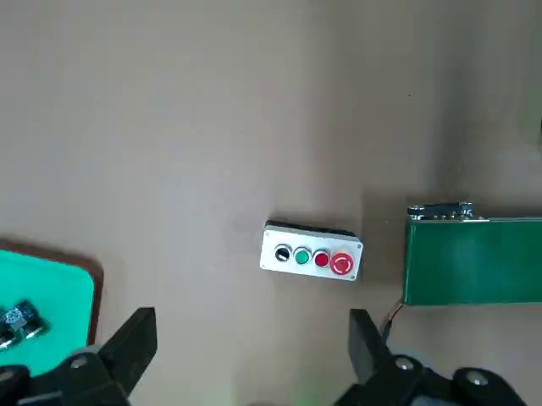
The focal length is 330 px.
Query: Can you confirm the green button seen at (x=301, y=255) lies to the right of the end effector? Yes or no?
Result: yes
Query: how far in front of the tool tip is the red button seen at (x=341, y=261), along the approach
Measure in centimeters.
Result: 38.1 cm
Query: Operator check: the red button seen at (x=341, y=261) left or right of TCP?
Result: right
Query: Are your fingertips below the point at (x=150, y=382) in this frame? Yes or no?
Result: no
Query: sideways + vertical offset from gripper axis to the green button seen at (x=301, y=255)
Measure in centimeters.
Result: right 5.1 cm / down 8.0 cm
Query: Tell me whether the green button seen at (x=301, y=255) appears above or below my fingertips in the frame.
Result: above
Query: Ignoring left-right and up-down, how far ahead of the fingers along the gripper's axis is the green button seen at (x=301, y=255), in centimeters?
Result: 39.1 cm
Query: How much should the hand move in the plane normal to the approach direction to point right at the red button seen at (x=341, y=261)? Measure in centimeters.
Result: right 11.6 cm / down 8.8 cm
